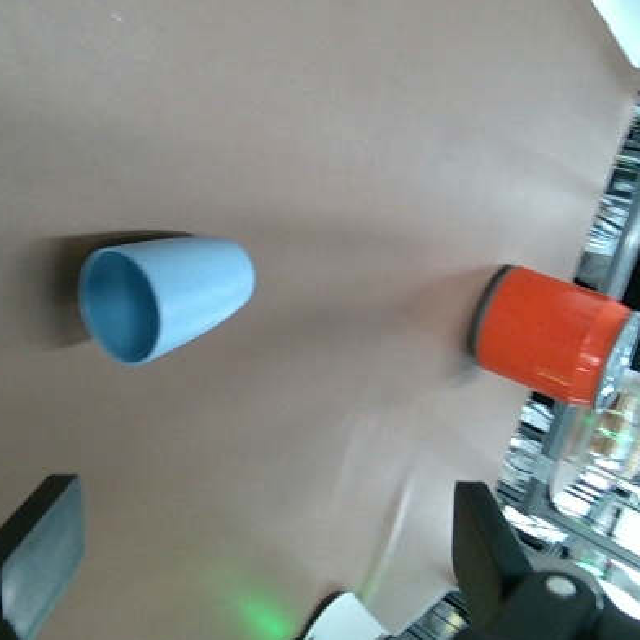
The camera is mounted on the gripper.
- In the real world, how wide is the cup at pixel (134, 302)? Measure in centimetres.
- 6.9cm
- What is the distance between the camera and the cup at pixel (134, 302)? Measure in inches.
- 16.5in
